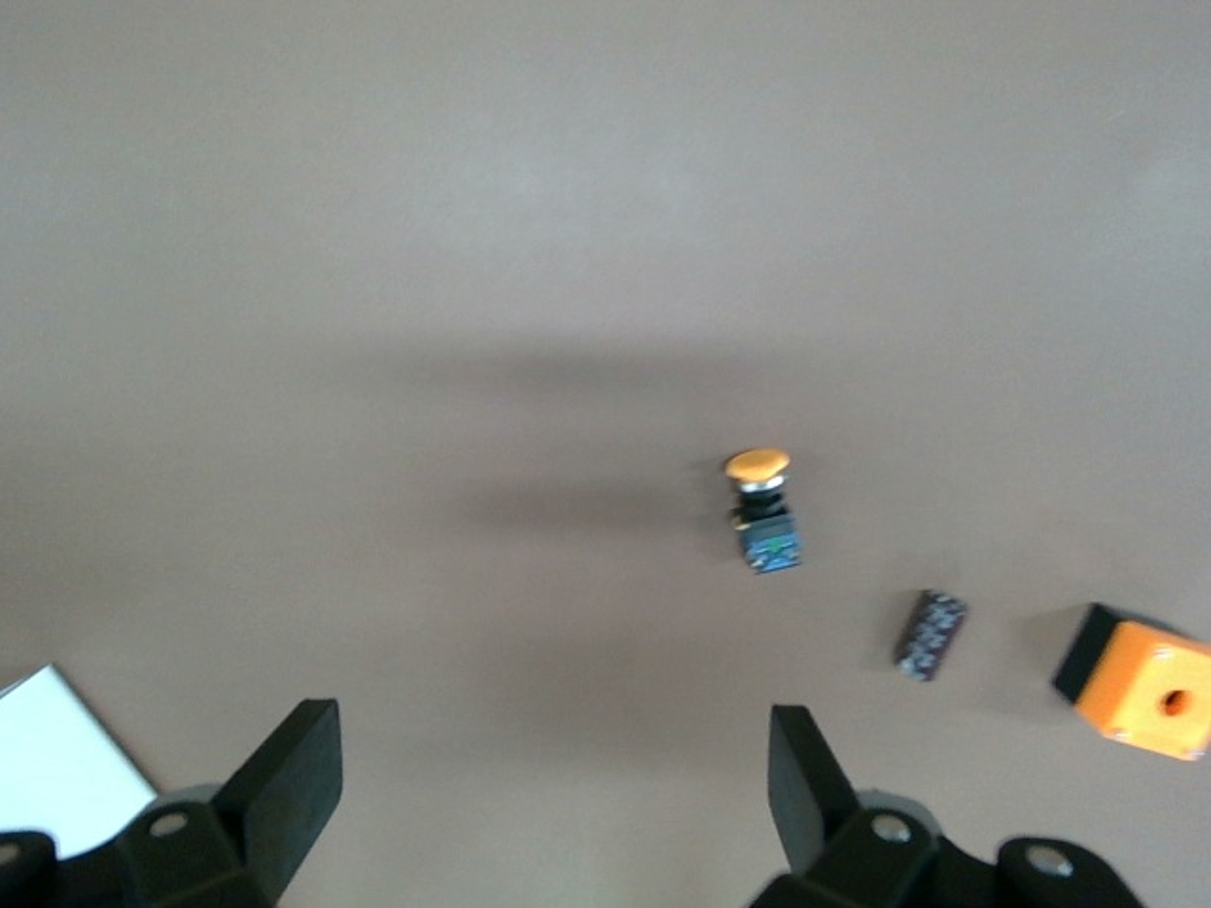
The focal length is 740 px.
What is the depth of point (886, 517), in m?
0.53
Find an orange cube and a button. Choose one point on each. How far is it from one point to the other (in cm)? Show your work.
Orange cube: pixel (1134, 685), depth ≈ 49.6 cm
Button: pixel (763, 506), depth ≈ 49.3 cm
Gap in the image plane ≈ 28.4 cm
Depth gap = 49.6 - 49.3 = 0.3 cm
Total distance = √(gap in the image plane² + depth gap²) = √(28.4² + 0.3²) = 28.4 cm
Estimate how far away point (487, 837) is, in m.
0.58
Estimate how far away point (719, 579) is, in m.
0.53
